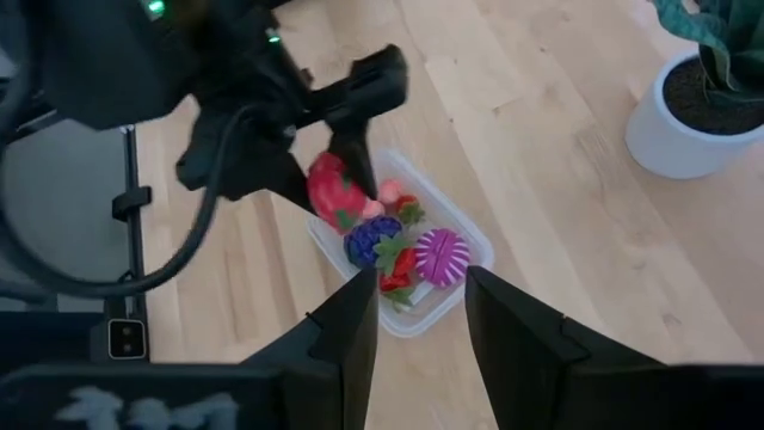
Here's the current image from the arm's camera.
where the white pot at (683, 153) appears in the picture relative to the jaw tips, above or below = above
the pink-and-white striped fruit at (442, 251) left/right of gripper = right
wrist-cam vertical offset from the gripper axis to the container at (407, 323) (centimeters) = down by 15.6
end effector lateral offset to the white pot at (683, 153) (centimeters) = right by 25.2
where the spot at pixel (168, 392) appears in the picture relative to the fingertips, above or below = below
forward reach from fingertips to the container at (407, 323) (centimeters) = 19.6
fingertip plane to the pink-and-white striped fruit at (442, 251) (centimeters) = 22.8
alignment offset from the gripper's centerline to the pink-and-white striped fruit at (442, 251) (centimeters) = right by 4.3 and down by 10.0
